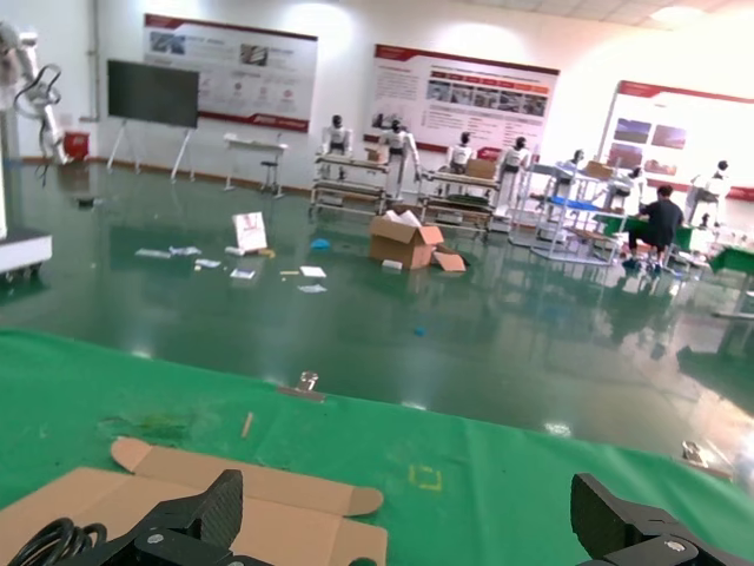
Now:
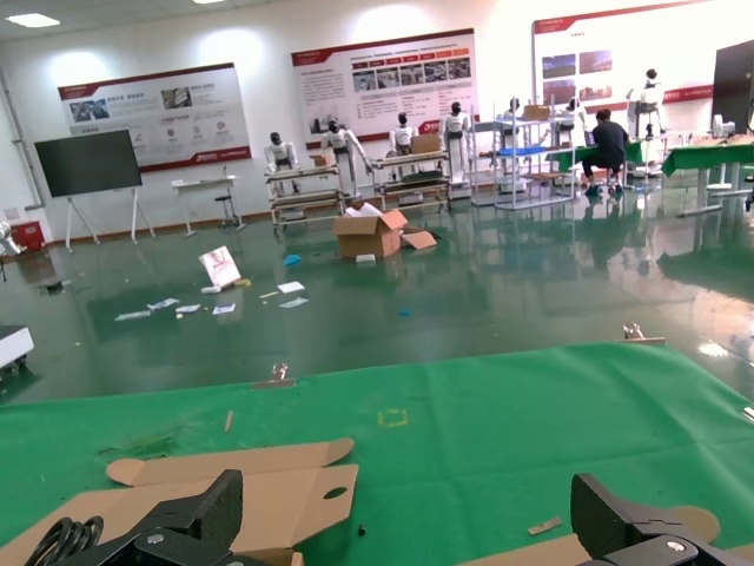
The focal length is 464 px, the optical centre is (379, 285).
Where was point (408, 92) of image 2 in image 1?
[477, 114]
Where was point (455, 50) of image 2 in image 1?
[535, 86]
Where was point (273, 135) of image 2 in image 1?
[336, 117]
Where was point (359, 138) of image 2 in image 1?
[418, 144]
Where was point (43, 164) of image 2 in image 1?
[109, 81]
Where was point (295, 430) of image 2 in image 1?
[317, 459]
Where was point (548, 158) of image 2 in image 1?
[596, 218]
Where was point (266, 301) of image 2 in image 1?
[285, 278]
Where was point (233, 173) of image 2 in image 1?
[286, 143]
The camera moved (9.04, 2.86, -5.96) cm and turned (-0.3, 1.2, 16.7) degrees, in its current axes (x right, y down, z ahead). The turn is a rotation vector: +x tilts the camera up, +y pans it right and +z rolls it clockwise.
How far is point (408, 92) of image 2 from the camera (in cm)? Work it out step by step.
Match in image 1: (477, 114)
Lens distortion: small
Without the rotation = (477, 114) rotated by (0.3, -1.2, -16.7) degrees = (414, 92)
Shift in x = 414 - 408 = 6 px, too small to triangulate
Depth ≈ 710.9 cm
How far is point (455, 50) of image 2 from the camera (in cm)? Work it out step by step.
Match in image 1: (535, 86)
Lens distortion: small
Without the rotation = (535, 86) rotated by (0.3, -1.2, -16.7) degrees = (461, 49)
Shift in x = 461 - 455 = 6 px, too small to triangulate
Depth ≈ 687.6 cm
